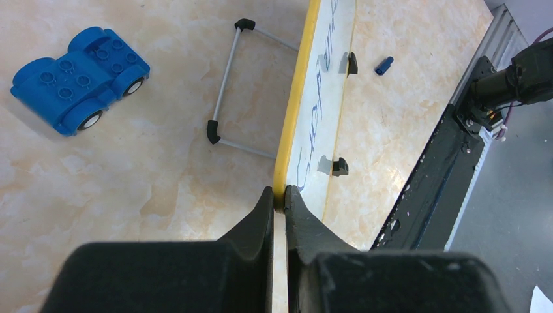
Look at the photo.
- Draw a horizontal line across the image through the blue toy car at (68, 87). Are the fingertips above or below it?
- The fingertips appear below the blue toy car at (68, 87) in the image.
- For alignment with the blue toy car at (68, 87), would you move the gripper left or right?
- It's left for the blue toy car at (68, 87).
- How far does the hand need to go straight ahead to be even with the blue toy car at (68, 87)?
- Around 98 mm to go.
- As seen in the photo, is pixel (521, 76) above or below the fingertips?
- In the photo, pixel (521, 76) is above the fingertips.
